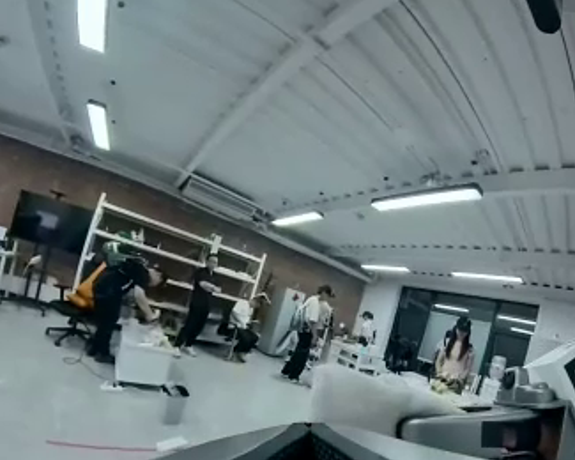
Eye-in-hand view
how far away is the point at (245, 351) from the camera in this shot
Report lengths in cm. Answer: 408.1
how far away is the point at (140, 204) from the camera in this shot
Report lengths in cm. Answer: 452.8
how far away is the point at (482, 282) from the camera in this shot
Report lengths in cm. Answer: 419.0
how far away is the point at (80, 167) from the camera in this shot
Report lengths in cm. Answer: 405.8
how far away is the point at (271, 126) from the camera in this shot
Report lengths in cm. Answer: 285.0
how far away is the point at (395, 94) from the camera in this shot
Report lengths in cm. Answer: 196.8
